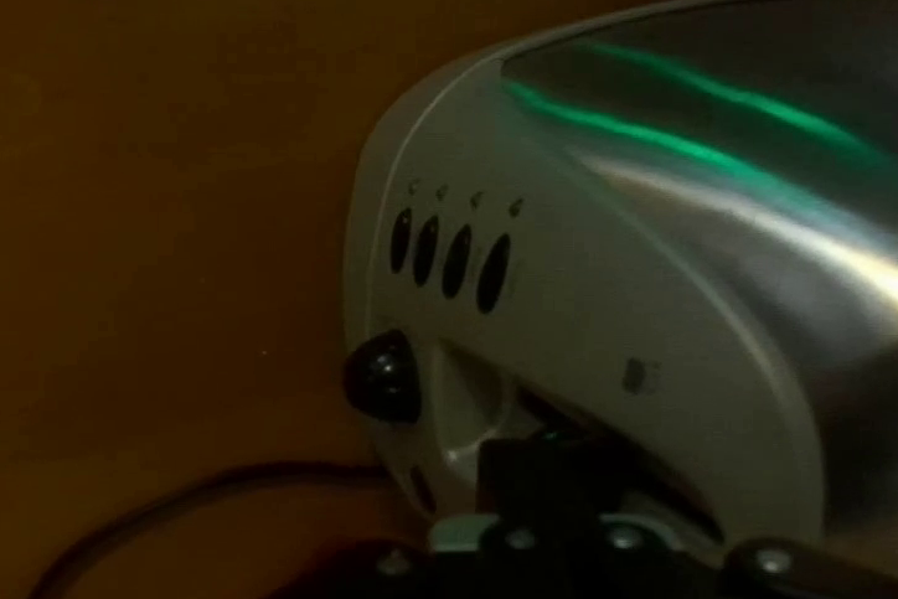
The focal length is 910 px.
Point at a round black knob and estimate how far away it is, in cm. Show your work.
Location: (381, 366)
Opposite edges: (382, 334), (382, 419)
Size in pixels = 419 - 334 = 85 px
Actual size ≈ 2.2 cm
Depth = focal length * actual size / size in pixels = 910 * 2.2 / 85 = 23.6 cm
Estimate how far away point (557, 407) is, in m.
0.185
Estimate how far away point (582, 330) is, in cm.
17.3
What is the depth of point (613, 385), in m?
0.166
